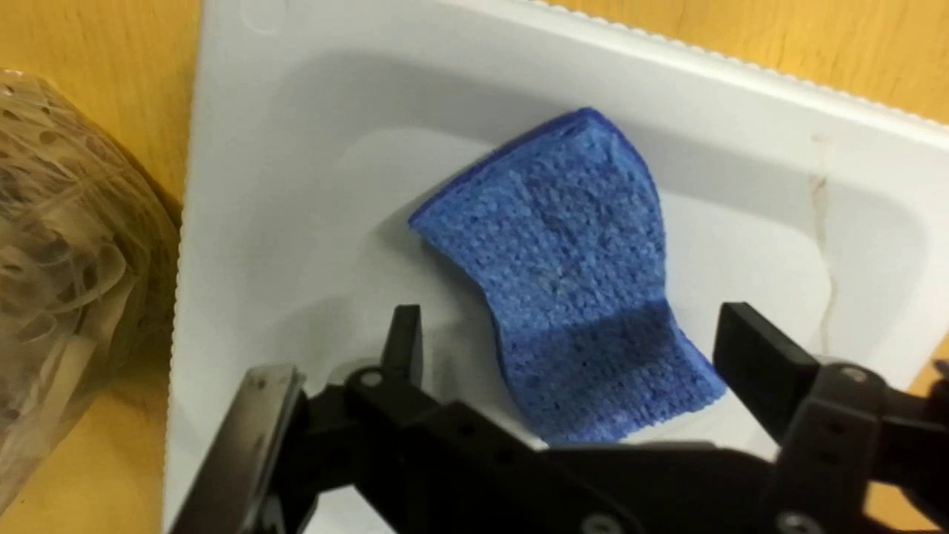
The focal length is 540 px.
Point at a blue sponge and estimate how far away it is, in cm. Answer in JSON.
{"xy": [570, 231], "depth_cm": 16.5}
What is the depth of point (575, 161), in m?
0.15
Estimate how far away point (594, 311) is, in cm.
17.7
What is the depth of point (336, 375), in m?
0.21
